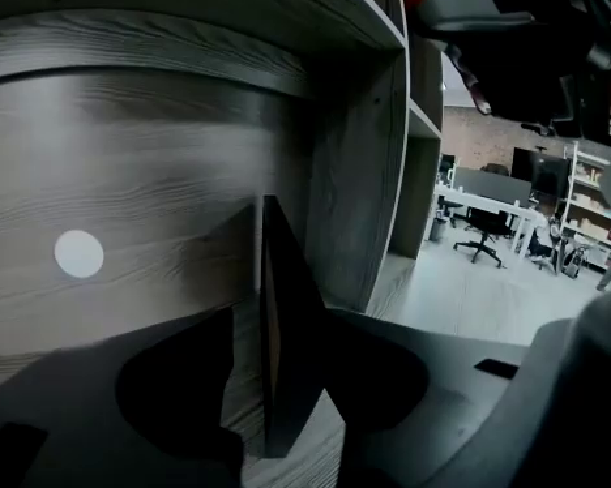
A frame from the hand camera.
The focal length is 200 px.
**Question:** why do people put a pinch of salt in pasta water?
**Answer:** it seasons the pasta while it cooks so it doesn't taste bland.

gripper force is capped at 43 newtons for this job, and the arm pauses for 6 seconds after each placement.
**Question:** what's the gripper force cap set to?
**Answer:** 43 newtons

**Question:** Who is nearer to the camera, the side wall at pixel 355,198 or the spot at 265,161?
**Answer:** The spot at 265,161.

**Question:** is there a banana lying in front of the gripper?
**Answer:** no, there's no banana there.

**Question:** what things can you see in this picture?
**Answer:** there's a dark gripper holding a thin dark object inside a wood-grain shelf, with a white desk, an office chair, monitors and a white shelf rack in the background.

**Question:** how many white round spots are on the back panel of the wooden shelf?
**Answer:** just one

